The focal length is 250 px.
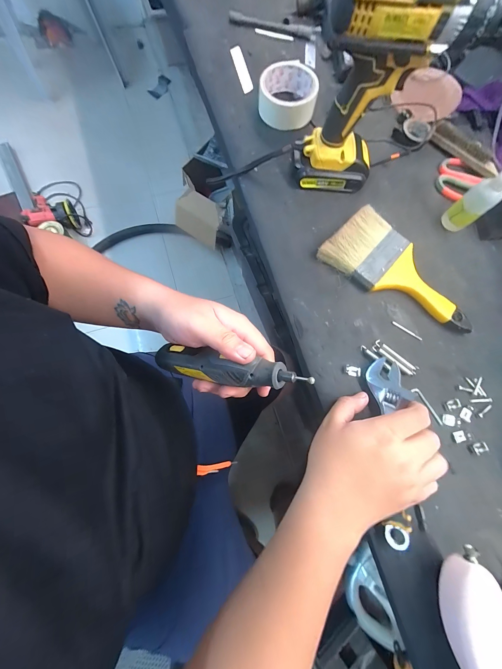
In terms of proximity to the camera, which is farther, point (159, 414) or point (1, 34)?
point (1, 34)

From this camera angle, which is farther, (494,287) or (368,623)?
(368,623)

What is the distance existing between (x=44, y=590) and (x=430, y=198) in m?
0.612

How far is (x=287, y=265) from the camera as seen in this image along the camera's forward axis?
0.358 m

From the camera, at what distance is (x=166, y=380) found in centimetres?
44.0

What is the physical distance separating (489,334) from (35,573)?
0.522m

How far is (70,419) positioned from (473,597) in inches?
16.79

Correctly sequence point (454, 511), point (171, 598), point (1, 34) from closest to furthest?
point (454, 511) → point (171, 598) → point (1, 34)

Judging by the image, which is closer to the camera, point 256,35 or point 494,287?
point 494,287

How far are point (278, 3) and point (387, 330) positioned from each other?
2.593 ft

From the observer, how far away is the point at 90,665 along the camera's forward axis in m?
0.166

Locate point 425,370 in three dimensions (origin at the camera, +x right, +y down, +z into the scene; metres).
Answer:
(0.232, 0.048, 0.336)

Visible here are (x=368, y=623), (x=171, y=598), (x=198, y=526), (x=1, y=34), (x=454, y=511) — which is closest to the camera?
(x=454, y=511)

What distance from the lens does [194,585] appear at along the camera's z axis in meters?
0.382

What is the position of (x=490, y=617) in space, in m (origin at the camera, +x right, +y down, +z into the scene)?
(0.240, 0.283, 0.252)

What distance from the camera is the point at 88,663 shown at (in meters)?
0.166

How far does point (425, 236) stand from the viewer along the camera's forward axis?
37.9 centimetres

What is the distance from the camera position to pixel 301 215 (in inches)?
15.05

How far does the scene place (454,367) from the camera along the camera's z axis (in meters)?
0.337

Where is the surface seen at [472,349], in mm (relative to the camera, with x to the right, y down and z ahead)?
(303, 21, 343)

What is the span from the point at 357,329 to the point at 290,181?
249mm

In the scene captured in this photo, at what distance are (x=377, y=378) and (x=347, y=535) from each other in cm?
17.0

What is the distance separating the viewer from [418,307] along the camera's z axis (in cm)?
35.5
